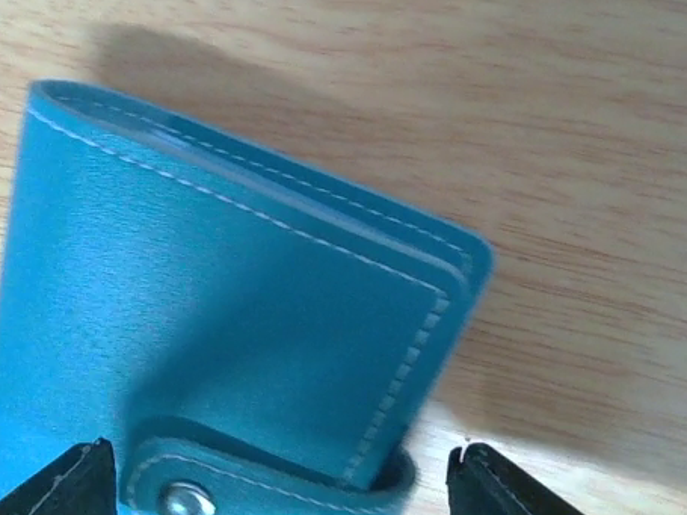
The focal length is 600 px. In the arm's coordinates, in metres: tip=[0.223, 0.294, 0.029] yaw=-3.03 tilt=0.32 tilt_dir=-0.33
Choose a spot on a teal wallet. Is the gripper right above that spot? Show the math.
Teal wallet: pixel (224, 310)
Spot straight below the gripper: (281, 475)
Error right in the picture: about -0.008 m
Error up in the picture: about 0.028 m
Picture right, in the arm's axes = (cos(yaw), sin(yaw)) = (cos(-3.03), sin(-3.03)) = (-0.994, -0.111)
Picture up, in the arm's axes = (-sin(yaw), cos(yaw)) = (0.111, -0.994)
Move = error right * picture right + error up * picture up = -0.008 * (-0.994, -0.111) + 0.028 * (0.111, -0.994) = (0.011, -0.027) m
Goal = tip + move = (0.223, 0.294) + (0.011, -0.027) = (0.234, 0.267) m
Distance to move = sqrt(0.011^2 + (-0.027)^2) = 0.029 m
Lined up (within 0.02 m)? 0.029 >= 0.02, so no
